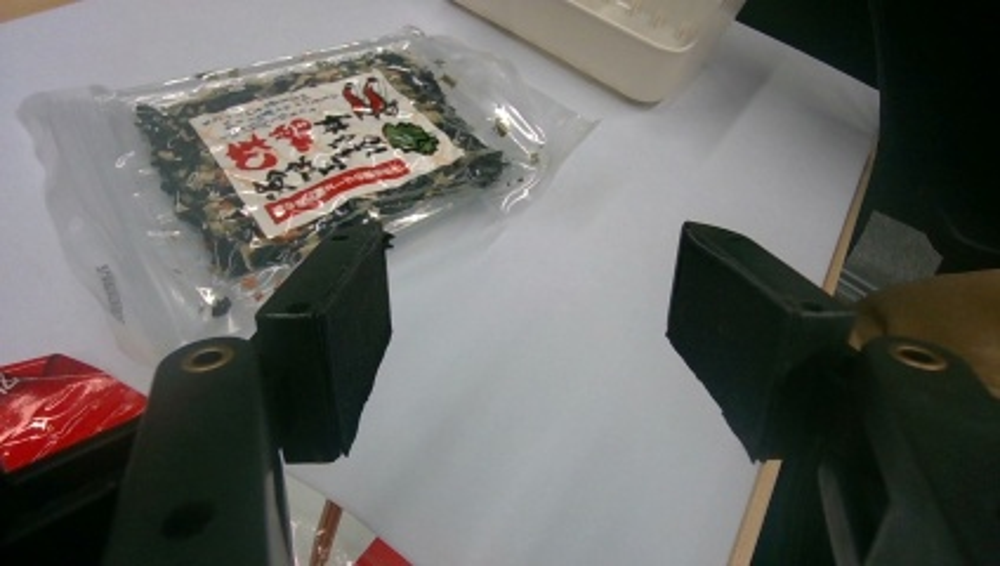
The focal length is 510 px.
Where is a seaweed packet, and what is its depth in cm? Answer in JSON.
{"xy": [213, 166], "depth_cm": 26.3}
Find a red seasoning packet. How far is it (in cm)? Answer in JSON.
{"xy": [64, 402], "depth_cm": 19.4}
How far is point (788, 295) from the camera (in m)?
0.08
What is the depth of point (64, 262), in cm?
23.1
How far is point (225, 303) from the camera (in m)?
0.22
